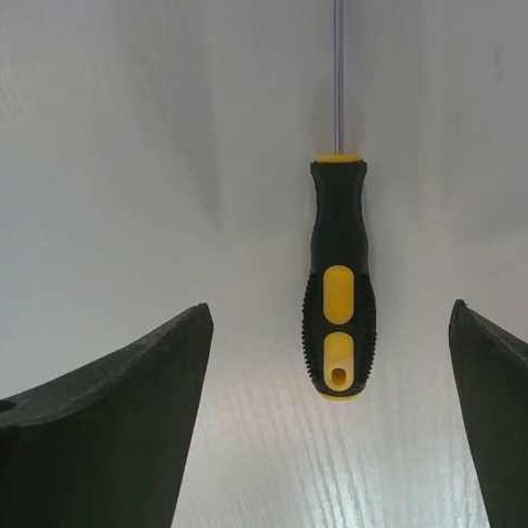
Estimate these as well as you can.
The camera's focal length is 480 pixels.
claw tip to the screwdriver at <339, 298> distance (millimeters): 7
